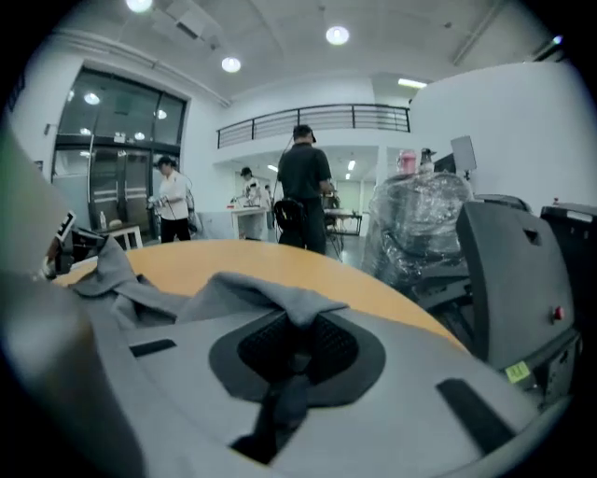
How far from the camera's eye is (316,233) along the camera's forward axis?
109.3 centimetres

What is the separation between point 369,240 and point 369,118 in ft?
12.733

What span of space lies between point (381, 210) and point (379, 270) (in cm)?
37.4

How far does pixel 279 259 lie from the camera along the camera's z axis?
1.253 feet

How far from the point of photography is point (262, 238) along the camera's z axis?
9.869 feet

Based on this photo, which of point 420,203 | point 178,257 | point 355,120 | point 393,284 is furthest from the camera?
point 355,120

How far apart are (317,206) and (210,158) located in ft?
16.793

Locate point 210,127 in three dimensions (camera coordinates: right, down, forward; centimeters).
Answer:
(-318.2, -373.8, 375.2)

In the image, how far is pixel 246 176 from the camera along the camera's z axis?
8.943ft

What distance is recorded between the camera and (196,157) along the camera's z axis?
141.18 inches

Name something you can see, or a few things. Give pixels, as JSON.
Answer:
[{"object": "cloth", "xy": [279, 300]}]

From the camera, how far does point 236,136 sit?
4023mm

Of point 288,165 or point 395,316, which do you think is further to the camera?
point 288,165

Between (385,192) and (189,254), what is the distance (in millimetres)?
996

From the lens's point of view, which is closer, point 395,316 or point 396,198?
point 395,316

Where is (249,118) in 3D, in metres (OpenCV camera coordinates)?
(-1.708, -3.853, 3.772)

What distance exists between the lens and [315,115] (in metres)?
3.240

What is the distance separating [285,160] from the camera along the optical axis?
1054 millimetres
